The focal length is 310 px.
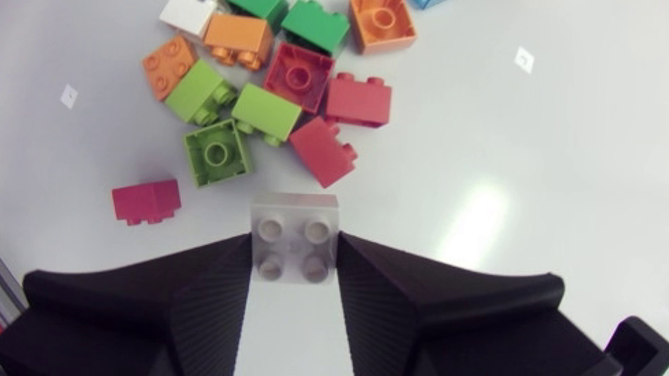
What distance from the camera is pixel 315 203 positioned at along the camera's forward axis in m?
0.110

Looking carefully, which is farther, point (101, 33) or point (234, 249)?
point (101, 33)

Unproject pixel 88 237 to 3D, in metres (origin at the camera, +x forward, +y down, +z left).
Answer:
(0.182, 0.043, 0.186)

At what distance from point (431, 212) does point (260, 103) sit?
120 millimetres

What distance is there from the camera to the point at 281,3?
5.71 inches

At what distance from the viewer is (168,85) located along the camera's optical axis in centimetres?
15.5

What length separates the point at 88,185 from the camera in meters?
0.178

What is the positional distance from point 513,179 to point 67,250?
0.344m

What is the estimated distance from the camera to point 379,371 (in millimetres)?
66

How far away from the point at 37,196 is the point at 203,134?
0.187 m

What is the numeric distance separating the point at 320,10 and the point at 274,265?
0.126 metres

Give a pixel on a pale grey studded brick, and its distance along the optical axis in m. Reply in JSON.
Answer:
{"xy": [296, 237], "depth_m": 0.108}

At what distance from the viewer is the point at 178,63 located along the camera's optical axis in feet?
0.494

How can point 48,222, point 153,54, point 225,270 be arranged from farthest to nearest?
point 48,222 > point 153,54 > point 225,270

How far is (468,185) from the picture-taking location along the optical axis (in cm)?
18.7

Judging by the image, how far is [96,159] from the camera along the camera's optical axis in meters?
0.177

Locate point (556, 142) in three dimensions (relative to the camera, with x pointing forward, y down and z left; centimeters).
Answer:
(18.6, -2.8, -16.6)

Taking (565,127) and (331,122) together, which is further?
(565,127)
